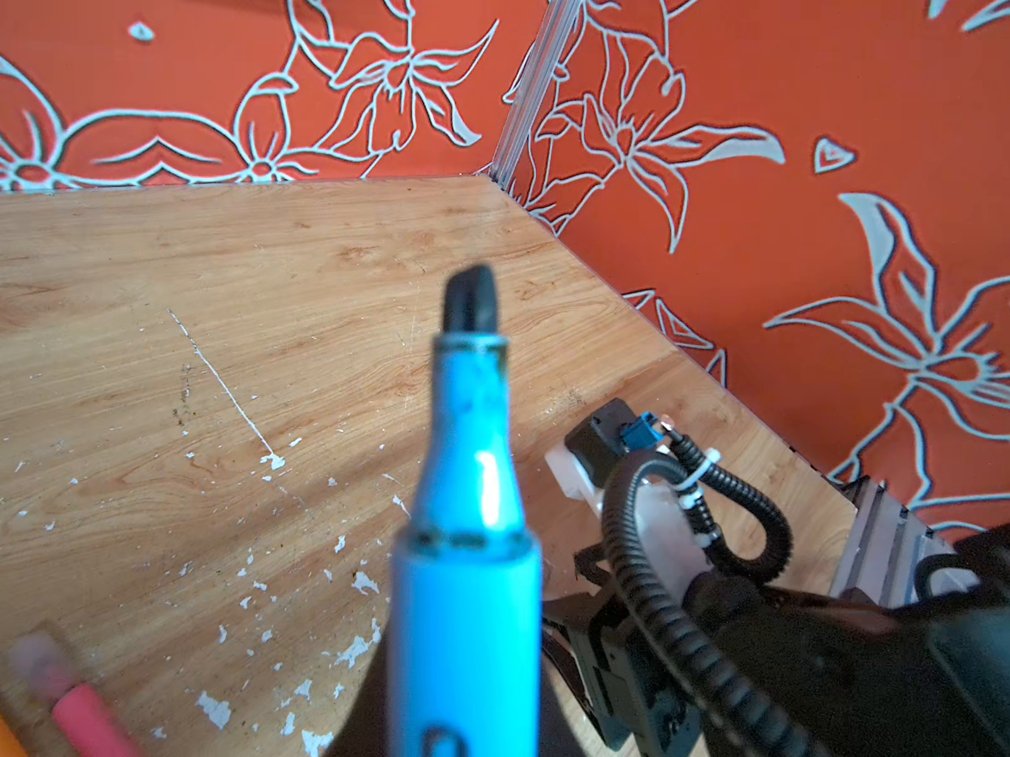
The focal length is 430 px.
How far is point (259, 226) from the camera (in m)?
0.496
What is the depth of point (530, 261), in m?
0.637
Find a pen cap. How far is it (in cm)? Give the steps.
Position in the image: (39, 660)
Edge pixels: (20, 638), (66, 692)
Span in pixels = √((66 − 20)² + (692 − 638)²) = 71 px
True span ≈ 3.7 cm
Distance = focal length × true span / span in pixels = 430 × 3.7 / 71 = 22.4 cm
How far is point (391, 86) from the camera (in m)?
0.610
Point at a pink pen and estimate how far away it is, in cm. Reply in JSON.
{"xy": [85, 721], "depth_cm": 20.1}
